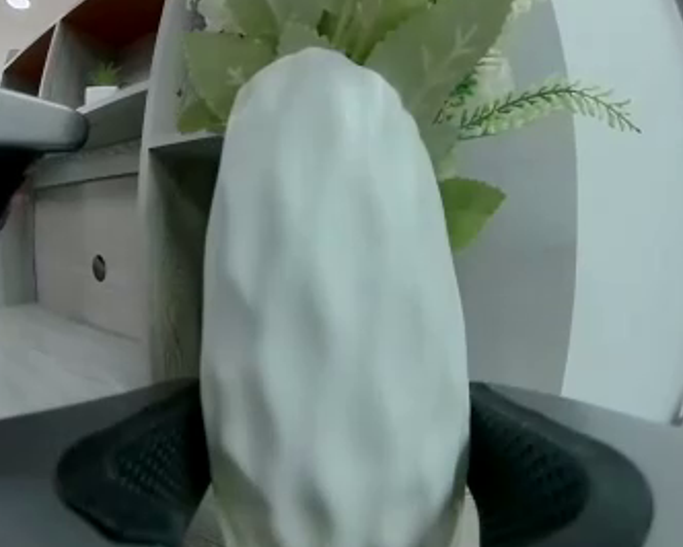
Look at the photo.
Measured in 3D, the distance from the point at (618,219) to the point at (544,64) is 8.4 in.
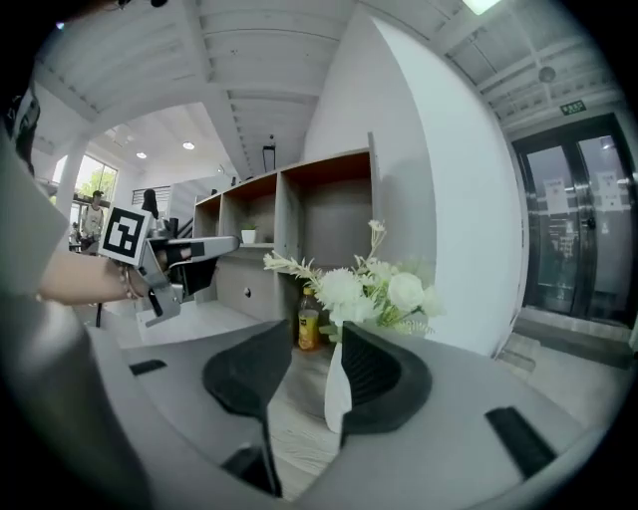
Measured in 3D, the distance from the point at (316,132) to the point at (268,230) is 55.3 in.
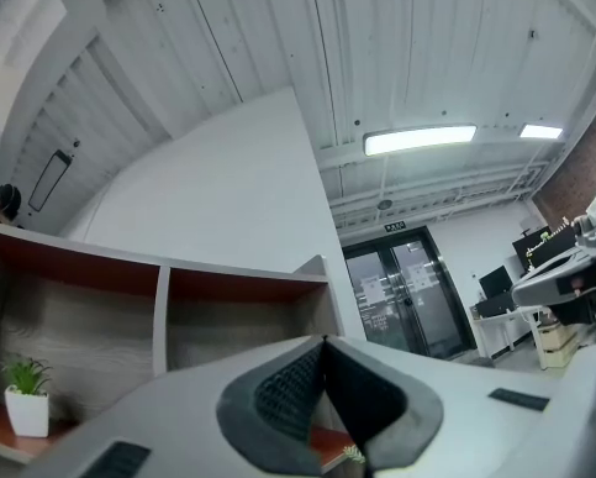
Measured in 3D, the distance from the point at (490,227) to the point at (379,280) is 101.6 in.
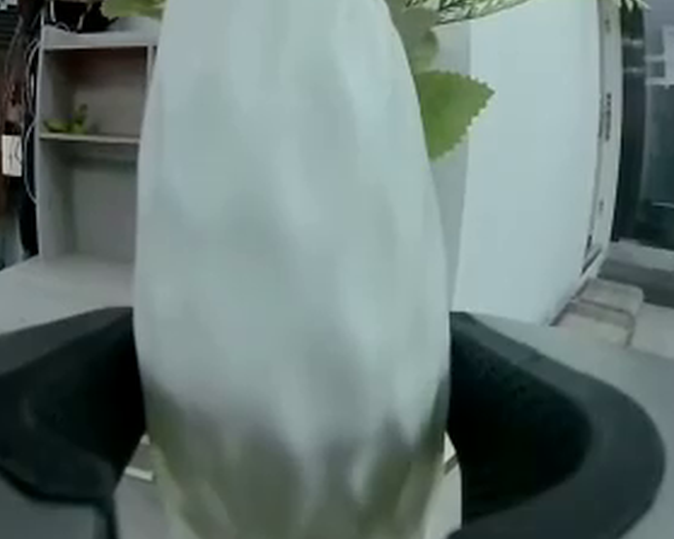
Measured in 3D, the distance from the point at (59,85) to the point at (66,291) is 19.6 in.
